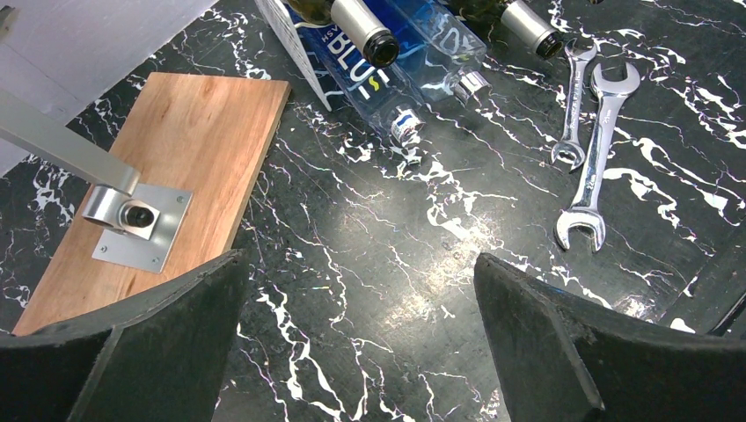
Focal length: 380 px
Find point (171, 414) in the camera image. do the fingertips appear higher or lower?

higher

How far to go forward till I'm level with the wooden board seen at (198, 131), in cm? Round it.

about 31 cm

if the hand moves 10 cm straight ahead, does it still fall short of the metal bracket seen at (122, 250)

yes

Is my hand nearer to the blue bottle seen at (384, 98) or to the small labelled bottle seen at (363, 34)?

the small labelled bottle

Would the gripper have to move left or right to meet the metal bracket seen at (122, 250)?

left

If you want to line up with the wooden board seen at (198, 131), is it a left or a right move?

left

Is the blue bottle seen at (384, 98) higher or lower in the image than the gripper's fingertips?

higher

